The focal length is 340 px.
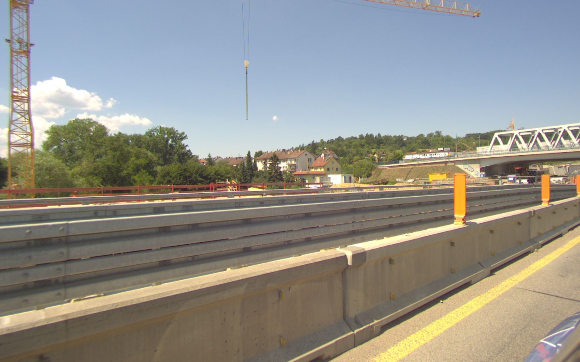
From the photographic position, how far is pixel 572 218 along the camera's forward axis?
9981 mm

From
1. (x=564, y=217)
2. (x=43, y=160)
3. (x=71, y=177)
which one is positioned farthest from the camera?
(x=71, y=177)

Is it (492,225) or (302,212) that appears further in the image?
(492,225)

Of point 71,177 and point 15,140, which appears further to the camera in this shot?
point 71,177

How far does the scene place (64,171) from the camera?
52.6 metres

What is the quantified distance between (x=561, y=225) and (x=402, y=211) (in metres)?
5.31

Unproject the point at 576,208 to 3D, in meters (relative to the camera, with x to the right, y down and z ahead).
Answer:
(8.46, 0.78, 10.54)

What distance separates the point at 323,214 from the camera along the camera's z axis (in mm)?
4853

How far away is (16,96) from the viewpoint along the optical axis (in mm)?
32752

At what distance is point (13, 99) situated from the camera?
33159 millimetres

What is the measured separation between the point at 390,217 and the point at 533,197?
25.9 ft

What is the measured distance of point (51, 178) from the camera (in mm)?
55611

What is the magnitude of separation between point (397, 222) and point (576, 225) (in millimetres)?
7408

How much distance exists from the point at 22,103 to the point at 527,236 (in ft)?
138

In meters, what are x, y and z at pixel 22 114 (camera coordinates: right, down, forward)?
(-27.27, -6.56, 33.77)

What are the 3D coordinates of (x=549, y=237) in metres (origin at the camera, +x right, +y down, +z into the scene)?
(5.61, 1.18, 7.71)

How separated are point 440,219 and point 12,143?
134 ft

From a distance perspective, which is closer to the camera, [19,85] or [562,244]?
[562,244]

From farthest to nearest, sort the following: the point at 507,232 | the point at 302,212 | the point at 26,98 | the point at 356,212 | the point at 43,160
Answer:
the point at 43,160 > the point at 26,98 > the point at 507,232 > the point at 356,212 > the point at 302,212

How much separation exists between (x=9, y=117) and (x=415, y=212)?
39462 mm

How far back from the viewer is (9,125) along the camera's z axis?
31.9 m

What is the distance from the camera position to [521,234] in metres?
6.59

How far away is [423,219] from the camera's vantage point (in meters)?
6.72
